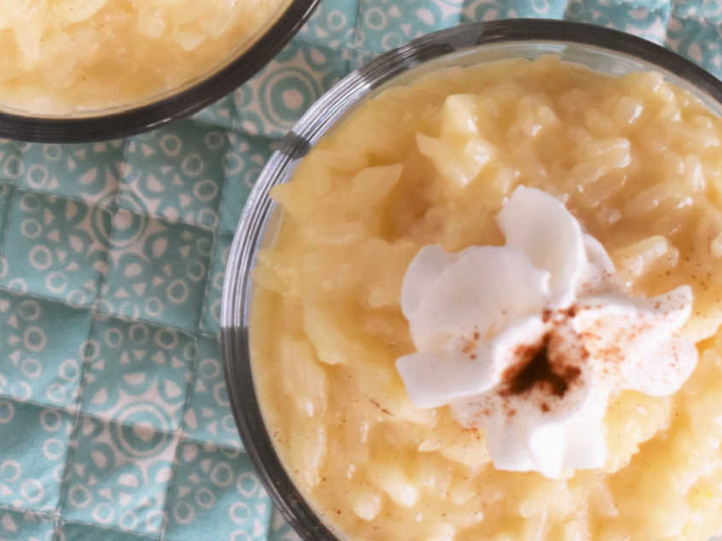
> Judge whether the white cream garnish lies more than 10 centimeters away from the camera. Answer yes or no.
Yes
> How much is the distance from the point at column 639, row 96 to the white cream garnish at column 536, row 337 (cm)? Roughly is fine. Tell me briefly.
4 centimeters
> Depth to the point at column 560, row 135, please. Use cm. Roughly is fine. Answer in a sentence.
Its depth is about 17 centimeters.
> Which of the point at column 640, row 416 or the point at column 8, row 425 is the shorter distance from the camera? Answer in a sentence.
The point at column 640, row 416 is in front.
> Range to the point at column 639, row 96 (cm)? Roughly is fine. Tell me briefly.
17 centimeters.
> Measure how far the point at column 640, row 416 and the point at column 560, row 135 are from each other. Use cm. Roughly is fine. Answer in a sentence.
I'd say 4 centimeters.
